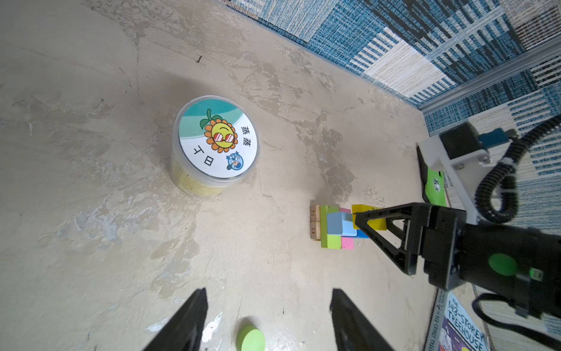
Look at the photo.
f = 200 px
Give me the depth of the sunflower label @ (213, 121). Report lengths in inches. 7.4 inches.
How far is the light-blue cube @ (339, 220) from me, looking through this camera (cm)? 28.2 centimeters.
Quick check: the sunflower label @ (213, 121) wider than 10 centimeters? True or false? False.
